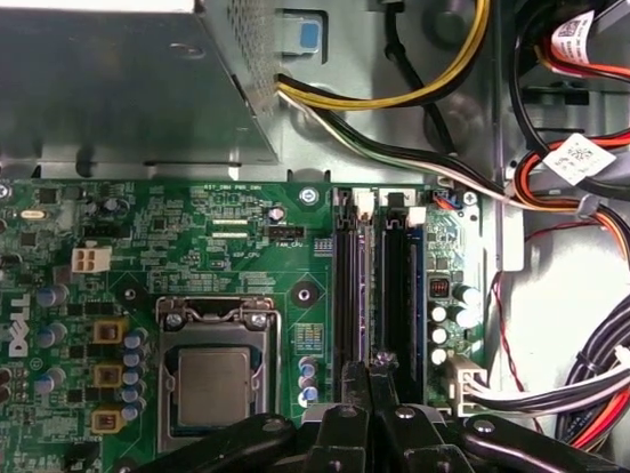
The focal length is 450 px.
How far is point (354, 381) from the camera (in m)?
0.127
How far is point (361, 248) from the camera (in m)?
0.198
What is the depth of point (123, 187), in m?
0.197
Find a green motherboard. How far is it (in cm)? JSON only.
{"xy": [239, 234], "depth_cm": 19.9}
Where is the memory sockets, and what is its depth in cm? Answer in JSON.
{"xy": [348, 269], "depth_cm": 19.7}
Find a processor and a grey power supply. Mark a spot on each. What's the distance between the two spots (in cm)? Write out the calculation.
Processor: pixel (216, 387), depth ≈ 18.9 cm
Grey power supply: pixel (102, 85), depth ≈ 9.2 cm
Offset across the image ≈ 10.1 cm
Depth offset = 18.9 - 9.2 = 9.7 cm
Distance = sqrt(offset across the image^2 + depth offset^2) = sqrt(10.1^2 + 9.7^2) = 14.0 cm
